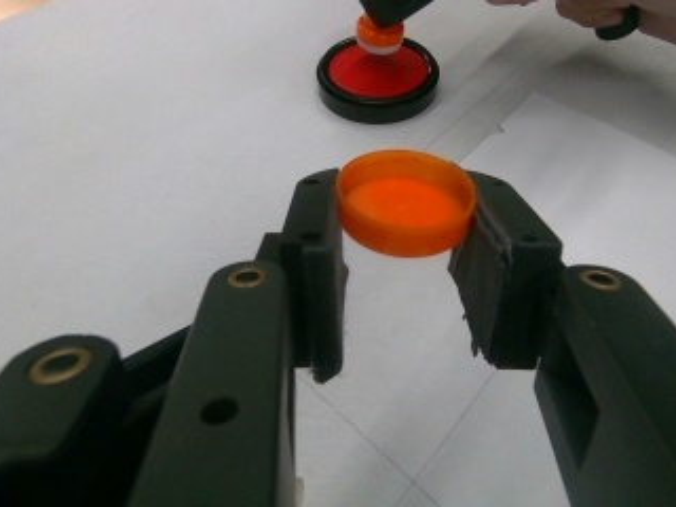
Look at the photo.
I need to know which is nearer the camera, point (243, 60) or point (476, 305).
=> Point (476, 305).
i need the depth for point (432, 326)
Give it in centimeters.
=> 17.7cm.
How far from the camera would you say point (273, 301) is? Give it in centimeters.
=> 7.3cm.
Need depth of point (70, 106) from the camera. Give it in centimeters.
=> 26.8cm.
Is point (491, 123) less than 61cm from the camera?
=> Yes.
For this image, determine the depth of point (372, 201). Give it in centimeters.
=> 11.3cm.
